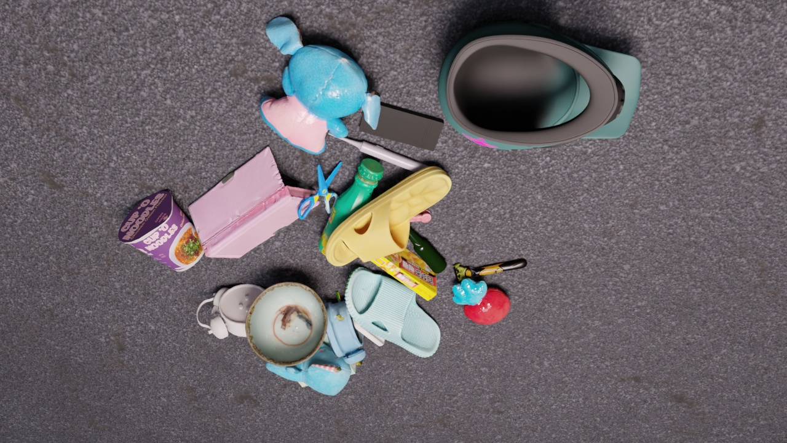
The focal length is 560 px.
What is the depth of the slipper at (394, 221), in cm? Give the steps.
Edge pixels: (328, 262), (451, 181)
Real size parallel to the image plane ≈ 25.7 cm
Size in the image = √((451 − 328)² + (262 − 181)²) = 147 px
Distance = focal length × real size / size in the image = 560 × 25.7 / 147 = 97.9 cm
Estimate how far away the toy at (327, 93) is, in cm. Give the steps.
Edge pixels: (289, 19), (290, 144)
Real size parallel to the image plane ≈ 19.6 cm
Size in the image = √((290 − 289)² + (144 − 19)²) = 125 px
Distance = focal length × real size / size in the image = 560 × 19.6 / 125 = 87.8 cm
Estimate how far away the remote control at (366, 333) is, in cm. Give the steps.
Edge pixels: (351, 320), (384, 342)
Real size parallel to the image plane ≈ 8.3 cm
Size in the image = √((384 − 351)² + (342 − 320)²) = 40 px
Distance = focal length × real size / size in the image = 560 × 8.3 / 40 = 116.2 cm
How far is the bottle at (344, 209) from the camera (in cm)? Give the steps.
Edge pixels: (378, 161), (320, 250)
Real size parallel to the image plane ≈ 19.3 cm
Size in the image = √((378 − 320)² + (250 − 161)²) = 106 px
Distance = focal length × real size / size in the image = 560 × 19.3 / 106 = 102.0 cm
